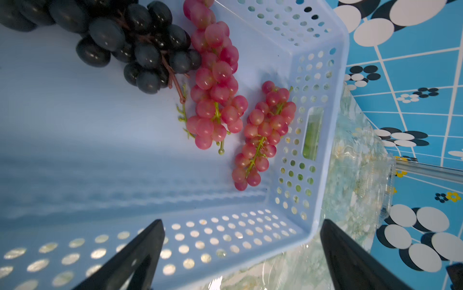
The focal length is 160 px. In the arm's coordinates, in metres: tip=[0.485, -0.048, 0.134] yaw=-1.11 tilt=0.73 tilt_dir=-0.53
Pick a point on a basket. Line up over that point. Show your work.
Basket: at (100, 175)
Going straight down, the gripper lands at: (179, 175)
Error right in the image ≈ -0.069 m
Error up in the image ≈ 0.012 m
Image right, in the arm's axes = (cos(yaw), sin(yaw)) = (cos(-1.11), sin(-1.11)) = (0.445, -0.896)
Image up, in the arm's axes = (-sin(yaw), cos(yaw)) = (0.896, 0.445)
Move = error right · image right + error up · image up = -0.069 · (0.445, -0.896) + 0.012 · (0.896, 0.445) = (-0.020, 0.067) m
Target = tip + move = (0.485, -0.048) + (-0.020, 0.067) = (0.465, 0.019) m
Length of the move = √((-0.020)² + 0.067²) = 0.070 m
Lined up before the move (within 0.02 m)? 0.070 ≥ 0.02, so no
